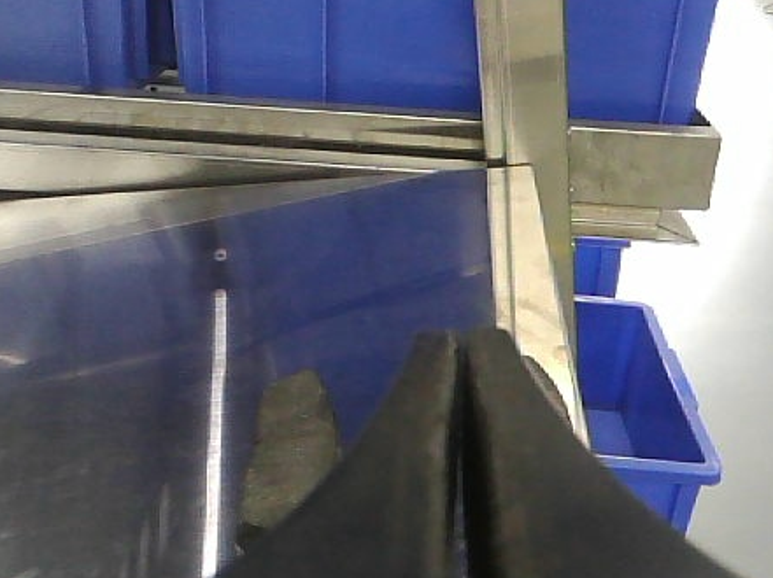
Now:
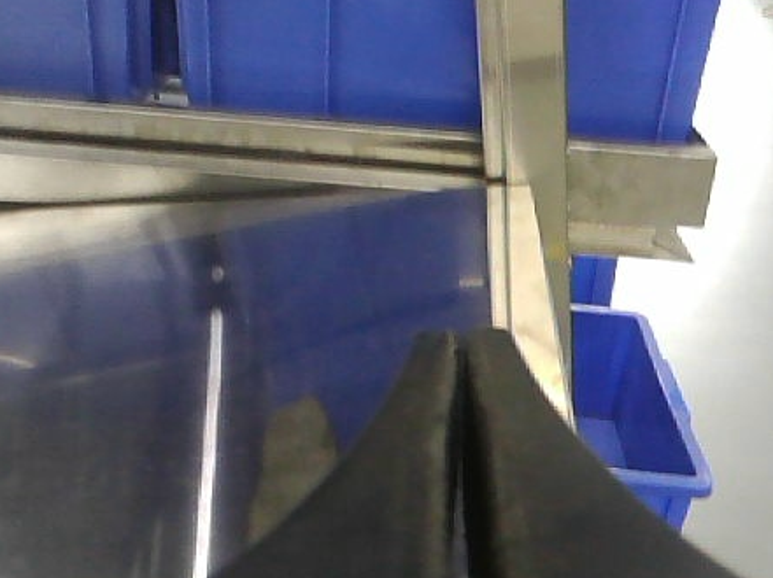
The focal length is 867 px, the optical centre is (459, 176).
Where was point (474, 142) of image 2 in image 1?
[473, 126]
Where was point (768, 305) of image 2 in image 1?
out of view
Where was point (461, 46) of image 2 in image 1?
[459, 30]
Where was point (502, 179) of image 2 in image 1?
[502, 161]
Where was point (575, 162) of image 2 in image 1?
[577, 143]
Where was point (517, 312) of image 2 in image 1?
[520, 287]
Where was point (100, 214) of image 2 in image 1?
[98, 202]
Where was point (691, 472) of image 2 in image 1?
[700, 459]
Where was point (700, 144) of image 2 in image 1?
[703, 125]
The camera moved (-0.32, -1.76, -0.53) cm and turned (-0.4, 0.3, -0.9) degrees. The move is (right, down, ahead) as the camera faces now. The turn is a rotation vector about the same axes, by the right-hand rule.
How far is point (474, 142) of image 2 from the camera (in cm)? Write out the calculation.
In image 1: (473, 126)
Lens distortion: small
Without the rotation = (473, 126) rotated by (0.4, -0.3, 0.9) degrees = (469, 120)
Shift in y = 120 - 142 = -22 px
Pixels from centre = 120 - 176 = -56 px
Depth = (focal length * move down - pixels from centre * move ahead) / shift = (867 * (-1.76) - (-56) * (-0.53)) / (-22) = (-1525.92 - 29.68) / (-22) = -1555.6 / (-22) = 70.7 cm
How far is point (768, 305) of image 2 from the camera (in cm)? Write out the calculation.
In image 1: out of view, so can't triangulate
Depth by eye: about 198.9 cm
